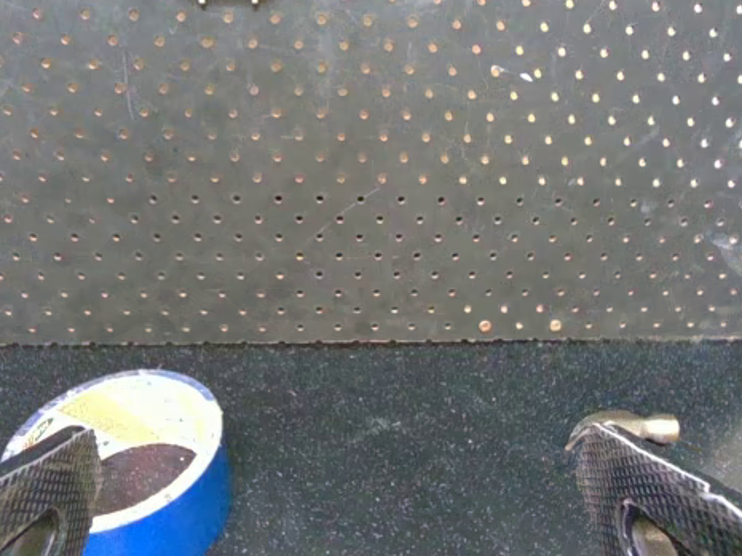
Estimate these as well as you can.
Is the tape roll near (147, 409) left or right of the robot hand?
left

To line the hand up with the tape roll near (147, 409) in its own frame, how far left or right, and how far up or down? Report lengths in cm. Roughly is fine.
left 10 centimetres and down 12 centimetres

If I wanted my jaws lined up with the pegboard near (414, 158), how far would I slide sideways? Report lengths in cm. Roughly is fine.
right 4 centimetres

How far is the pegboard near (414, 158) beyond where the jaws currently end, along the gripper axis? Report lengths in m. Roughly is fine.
0.24 metres

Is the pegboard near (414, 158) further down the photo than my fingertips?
no

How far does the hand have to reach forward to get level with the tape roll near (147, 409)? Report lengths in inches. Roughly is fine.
5 inches

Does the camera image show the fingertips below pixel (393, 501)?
no

